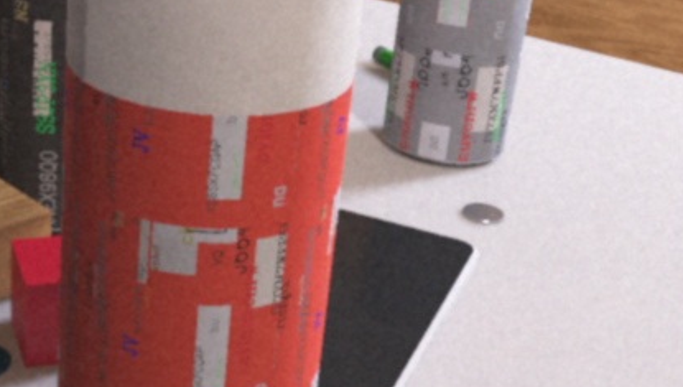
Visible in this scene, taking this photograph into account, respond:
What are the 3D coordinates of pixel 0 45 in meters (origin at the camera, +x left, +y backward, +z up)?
(0.142, -0.504, 0.062)

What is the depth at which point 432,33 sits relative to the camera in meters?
0.63

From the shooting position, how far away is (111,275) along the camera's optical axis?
0.31 m

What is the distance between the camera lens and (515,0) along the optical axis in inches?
24.54

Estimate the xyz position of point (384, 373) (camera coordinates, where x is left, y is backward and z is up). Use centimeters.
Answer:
(-1.5, -45.9, -6.5)

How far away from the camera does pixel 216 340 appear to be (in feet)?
1.04

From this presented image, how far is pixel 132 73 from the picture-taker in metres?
0.29

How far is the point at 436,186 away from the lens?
633 millimetres

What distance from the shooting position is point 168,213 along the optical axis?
301mm

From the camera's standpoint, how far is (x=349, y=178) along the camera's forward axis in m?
0.63

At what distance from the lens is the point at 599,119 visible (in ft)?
2.45
